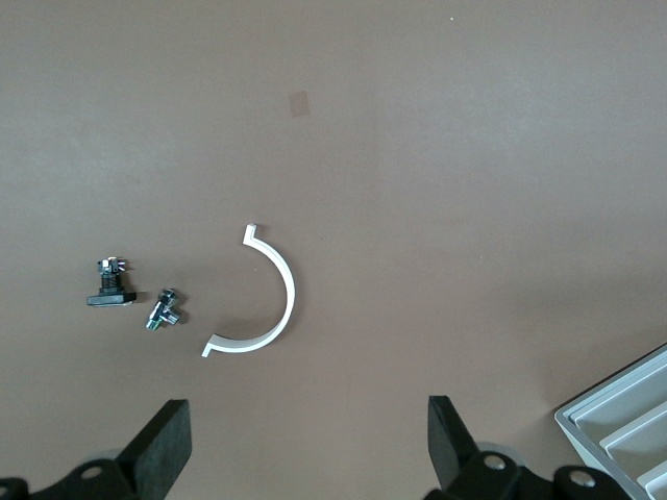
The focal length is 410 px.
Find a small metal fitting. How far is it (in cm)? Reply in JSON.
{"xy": [168, 299], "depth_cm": 55.2}
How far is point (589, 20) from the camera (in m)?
0.50
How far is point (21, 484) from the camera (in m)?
0.10
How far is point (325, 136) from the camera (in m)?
0.53
